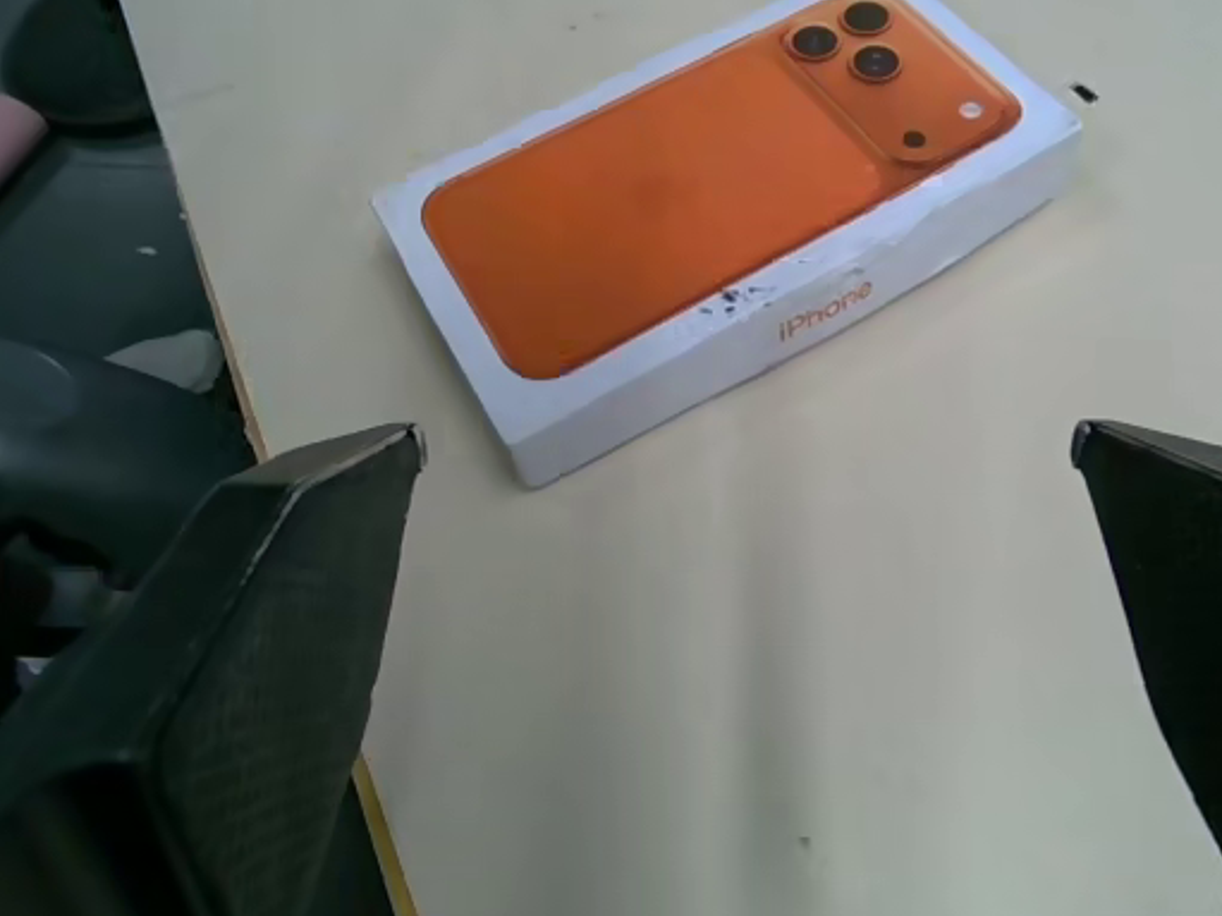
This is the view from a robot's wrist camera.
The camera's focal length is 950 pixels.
physical length of the orange phone at pixel (642,209) - 16.4 centimeters
the white box at pixel (555,424) length - 18.4 centimeters
